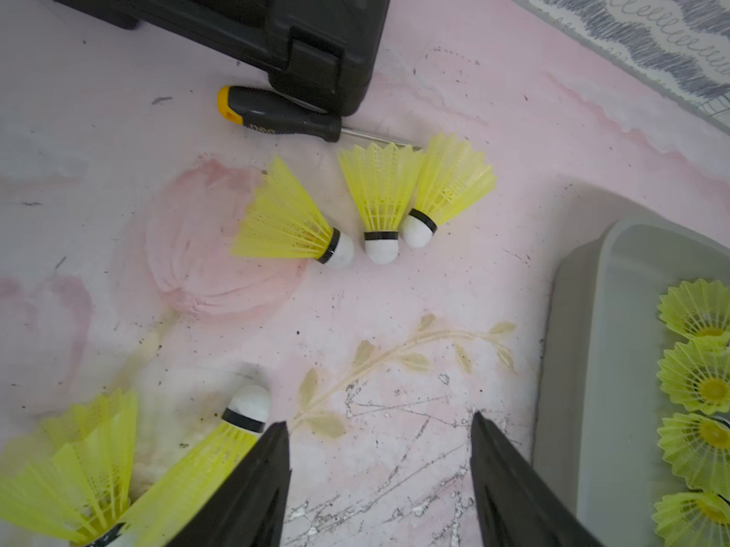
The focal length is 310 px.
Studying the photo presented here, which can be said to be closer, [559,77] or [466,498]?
[466,498]

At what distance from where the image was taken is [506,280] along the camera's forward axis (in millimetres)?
273

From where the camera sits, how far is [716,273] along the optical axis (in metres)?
0.283

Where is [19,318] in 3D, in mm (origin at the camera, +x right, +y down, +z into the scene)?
(-200, 24, 189)

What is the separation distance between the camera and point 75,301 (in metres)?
0.197

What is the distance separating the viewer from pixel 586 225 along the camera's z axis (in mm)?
306

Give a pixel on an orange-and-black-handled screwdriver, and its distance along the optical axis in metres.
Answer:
(281, 118), 0.223 metres

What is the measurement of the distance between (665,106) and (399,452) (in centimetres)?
50.6

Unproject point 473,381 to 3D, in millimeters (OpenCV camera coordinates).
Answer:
(91, 84, 253)

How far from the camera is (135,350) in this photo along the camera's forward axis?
0.658ft

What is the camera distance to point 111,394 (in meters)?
0.193

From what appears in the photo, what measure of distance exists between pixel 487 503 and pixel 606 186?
362mm

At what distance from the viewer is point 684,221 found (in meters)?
0.348

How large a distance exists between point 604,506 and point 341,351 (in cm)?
27.1

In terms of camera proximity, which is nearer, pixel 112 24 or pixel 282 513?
pixel 282 513

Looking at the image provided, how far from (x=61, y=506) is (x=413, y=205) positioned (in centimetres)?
24.7

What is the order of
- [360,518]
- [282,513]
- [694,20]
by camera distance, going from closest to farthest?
[282,513], [360,518], [694,20]

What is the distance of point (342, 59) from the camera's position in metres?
0.198
